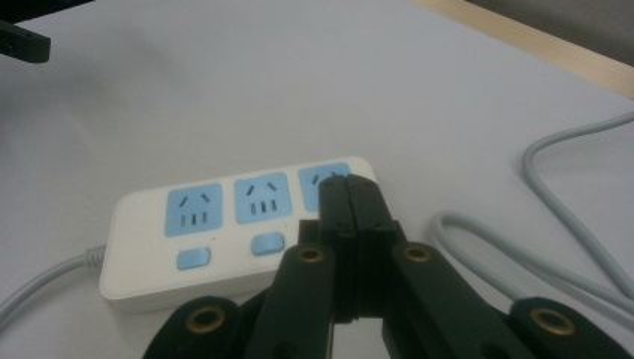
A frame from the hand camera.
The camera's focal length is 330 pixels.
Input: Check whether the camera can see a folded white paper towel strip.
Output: No
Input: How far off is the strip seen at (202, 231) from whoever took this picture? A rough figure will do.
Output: 19 centimeters
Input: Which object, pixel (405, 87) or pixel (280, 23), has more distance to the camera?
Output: Pixel (280, 23)
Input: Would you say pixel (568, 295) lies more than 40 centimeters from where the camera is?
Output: No
